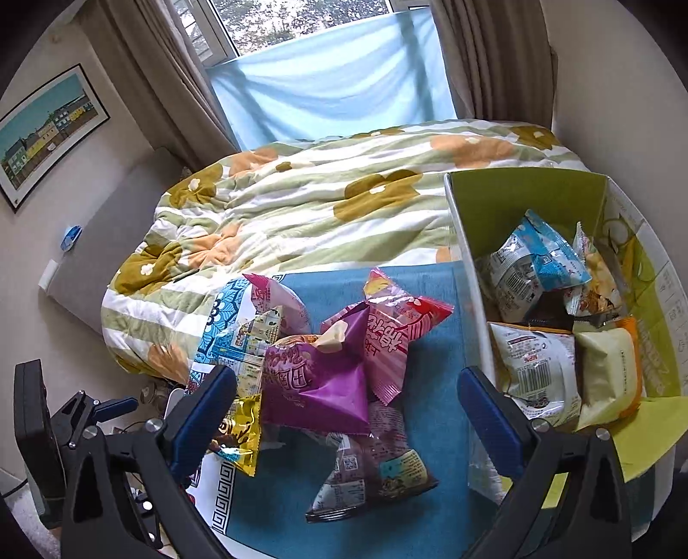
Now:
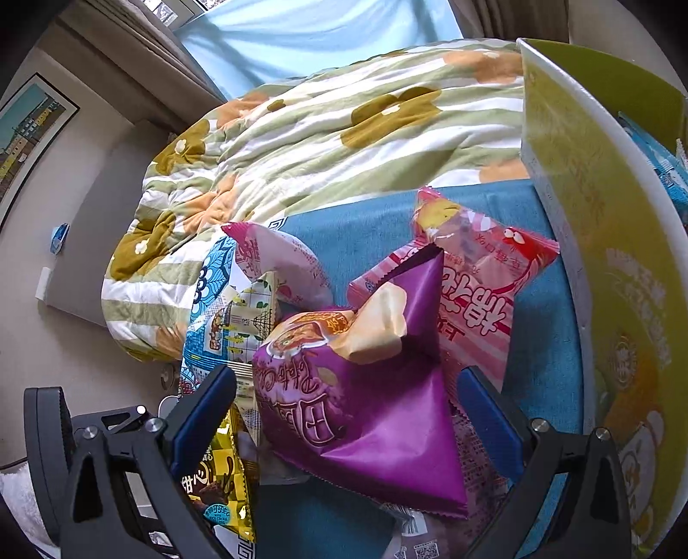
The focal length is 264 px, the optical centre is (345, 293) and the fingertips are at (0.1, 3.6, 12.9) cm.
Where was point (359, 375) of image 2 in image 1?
[321, 357]
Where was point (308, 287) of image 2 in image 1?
[297, 322]
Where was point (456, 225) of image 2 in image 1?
[383, 294]
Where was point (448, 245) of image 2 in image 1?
[375, 303]
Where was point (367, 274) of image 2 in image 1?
[332, 317]
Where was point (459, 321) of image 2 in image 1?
[377, 344]
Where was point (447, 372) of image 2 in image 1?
[369, 370]
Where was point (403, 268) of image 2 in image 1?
[349, 313]
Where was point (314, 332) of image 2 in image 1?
[302, 339]
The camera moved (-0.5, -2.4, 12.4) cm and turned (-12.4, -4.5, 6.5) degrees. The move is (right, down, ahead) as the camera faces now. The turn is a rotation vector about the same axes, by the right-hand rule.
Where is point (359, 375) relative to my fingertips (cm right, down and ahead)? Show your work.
In image 1: (321, 357)
Lens distortion: small
With the camera's turn undone = (321, 357) rotated by (12.4, 4.5, -6.5) degrees = (346, 300)
Parallax in y = 300 − 375 = -75 px
Pixels from centre = 300 − 293 = 7 px
Depth = (focal length × move down − pixels from centre × move ahead) ÷ parallax = (264 × (-2.4) − 7 × 12.4) ÷ (-75) = (-633.6 − 86.8) ÷ (-75) = -720.4 ÷ (-75) = 9.6 cm
Right of the camera = (x − centre x) × depth ÷ focal length = (359 − 345) × 9.6 ÷ 264 = 0.5 cm
Down from the camera = (y − centre y) × depth ÷ focal length = (375 − 293) × 9.6 ÷ 264 = 3.0 cm
From the fingertips = (right, down, depth) − fingertips = (0.5, 3.0, 9.6) − (0.1, 3.6, 12.9) = (0.4, -0.6, -3.3) cm
Is that point where the fingertips would close? maybe
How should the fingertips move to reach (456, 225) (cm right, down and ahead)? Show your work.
In image 1: (383, 294)
Lens distortion: too large to triangulate
Depth ≈ 12.7 cm
Right of the camera ≈ 5.9 cm
Down from the camera ≈ -3.6 cm
From the fingertips = (right, down, depth) − fingertips = (5.9, -3.6, 12.7) − (0.1, 3.6, 12.9) = (5.8, -7.2, -0.2) cm
Is that point where the fingertips would close? no
